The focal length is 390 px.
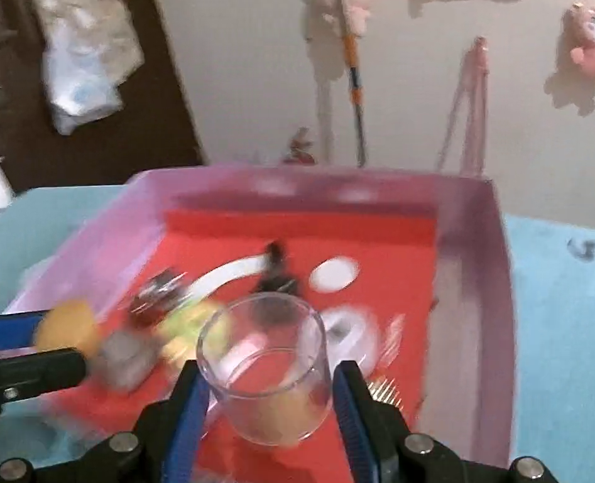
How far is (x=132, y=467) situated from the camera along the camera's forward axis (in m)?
0.064

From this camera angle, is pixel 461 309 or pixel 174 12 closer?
pixel 461 309

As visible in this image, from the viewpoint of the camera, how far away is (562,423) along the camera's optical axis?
171mm

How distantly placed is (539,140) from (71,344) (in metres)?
1.340

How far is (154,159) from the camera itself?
4.231 feet

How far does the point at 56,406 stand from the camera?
0.713 ft

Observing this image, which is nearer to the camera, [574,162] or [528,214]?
[574,162]

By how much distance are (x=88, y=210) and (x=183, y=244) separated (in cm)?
20.3

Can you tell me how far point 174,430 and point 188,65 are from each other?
147.0 cm

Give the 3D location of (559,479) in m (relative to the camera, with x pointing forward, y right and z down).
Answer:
(0.146, 0.150, 0.126)

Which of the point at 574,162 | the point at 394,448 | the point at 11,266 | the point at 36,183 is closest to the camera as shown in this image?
the point at 394,448

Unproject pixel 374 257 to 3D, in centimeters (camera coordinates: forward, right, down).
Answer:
(29.8, 6.1, 1.2)

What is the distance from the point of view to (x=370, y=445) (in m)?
0.075

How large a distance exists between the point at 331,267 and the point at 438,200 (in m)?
0.099

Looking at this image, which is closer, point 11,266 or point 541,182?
point 11,266

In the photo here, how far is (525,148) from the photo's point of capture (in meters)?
1.098

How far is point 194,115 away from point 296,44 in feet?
1.734

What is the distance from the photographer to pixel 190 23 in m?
1.187

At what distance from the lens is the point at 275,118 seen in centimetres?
135.7

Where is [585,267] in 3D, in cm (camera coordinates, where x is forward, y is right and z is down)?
(25.9, 24.5, 1.6)

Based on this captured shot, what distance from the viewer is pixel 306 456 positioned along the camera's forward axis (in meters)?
0.187

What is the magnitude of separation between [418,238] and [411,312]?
66 millimetres

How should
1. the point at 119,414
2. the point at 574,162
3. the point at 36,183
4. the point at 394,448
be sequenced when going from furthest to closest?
the point at 574,162
the point at 36,183
the point at 119,414
the point at 394,448
